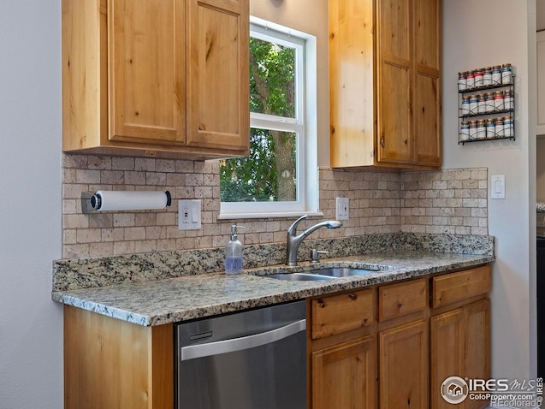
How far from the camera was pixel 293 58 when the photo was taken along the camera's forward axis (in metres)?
2.92

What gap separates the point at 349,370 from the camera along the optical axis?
2131mm

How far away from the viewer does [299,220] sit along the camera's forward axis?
8.61 feet

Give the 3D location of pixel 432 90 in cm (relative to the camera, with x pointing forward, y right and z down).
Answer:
(316, 95, -68)

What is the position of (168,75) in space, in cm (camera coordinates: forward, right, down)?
(187, -37, -46)

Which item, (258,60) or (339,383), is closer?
(339,383)

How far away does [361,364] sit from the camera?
219 cm

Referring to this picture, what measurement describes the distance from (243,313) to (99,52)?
3.15 feet

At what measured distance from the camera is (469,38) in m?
3.12

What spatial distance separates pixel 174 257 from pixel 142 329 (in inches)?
28.6

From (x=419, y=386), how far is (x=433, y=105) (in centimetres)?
161

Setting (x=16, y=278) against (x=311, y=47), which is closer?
(x=16, y=278)

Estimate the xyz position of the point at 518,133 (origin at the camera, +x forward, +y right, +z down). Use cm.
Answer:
(291, 135, -39)

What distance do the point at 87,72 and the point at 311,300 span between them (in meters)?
1.12

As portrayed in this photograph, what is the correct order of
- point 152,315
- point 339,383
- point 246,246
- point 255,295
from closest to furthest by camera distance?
point 152,315 < point 255,295 < point 339,383 < point 246,246

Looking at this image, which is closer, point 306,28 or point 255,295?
point 255,295

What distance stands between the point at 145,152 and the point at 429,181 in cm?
199

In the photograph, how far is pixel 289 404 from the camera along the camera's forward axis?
183cm

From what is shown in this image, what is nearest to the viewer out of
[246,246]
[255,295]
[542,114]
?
[255,295]

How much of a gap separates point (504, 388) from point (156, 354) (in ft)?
7.54

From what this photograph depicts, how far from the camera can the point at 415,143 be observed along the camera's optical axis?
3.03m

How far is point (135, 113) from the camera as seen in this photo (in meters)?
1.78

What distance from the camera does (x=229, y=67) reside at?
207 cm
